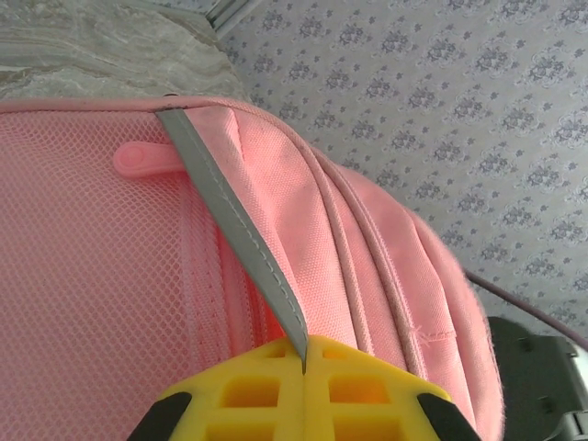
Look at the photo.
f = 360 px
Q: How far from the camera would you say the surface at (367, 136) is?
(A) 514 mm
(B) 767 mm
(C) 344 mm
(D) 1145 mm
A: B
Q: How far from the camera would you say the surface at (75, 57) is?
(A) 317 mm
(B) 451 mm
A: B
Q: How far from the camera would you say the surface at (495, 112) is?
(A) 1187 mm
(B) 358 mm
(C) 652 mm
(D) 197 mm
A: C
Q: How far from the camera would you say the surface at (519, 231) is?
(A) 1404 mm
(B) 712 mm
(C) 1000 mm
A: B
